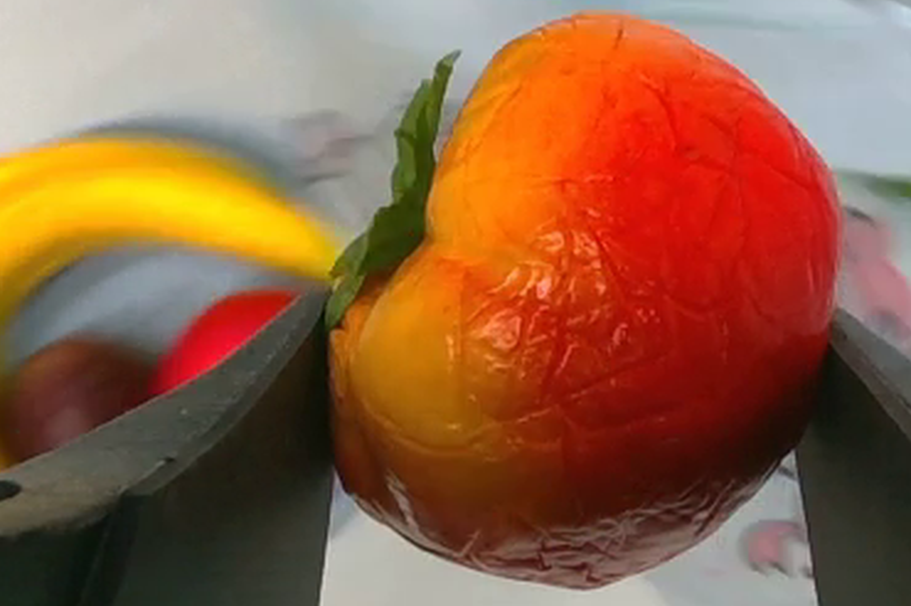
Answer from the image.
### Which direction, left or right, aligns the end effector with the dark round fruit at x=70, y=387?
Left.

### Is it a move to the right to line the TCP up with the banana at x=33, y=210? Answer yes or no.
No.

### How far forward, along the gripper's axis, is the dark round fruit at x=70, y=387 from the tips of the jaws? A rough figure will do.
9 centimetres.

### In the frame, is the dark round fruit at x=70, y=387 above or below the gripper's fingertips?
Below.

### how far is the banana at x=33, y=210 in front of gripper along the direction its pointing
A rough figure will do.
13 centimetres.

